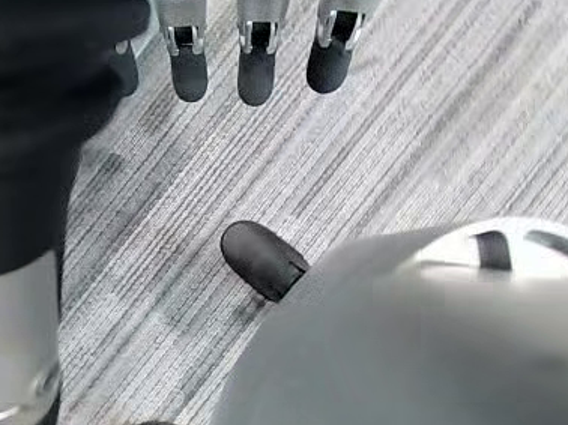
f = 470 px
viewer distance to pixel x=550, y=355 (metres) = 0.110
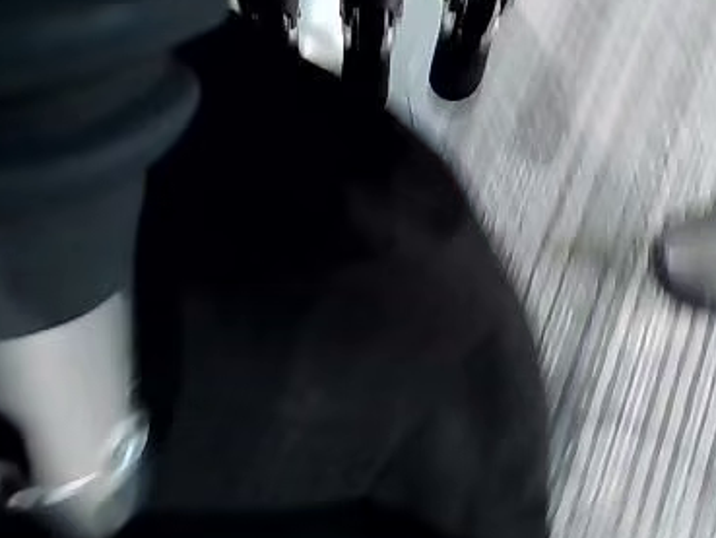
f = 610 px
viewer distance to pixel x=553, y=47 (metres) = 0.325
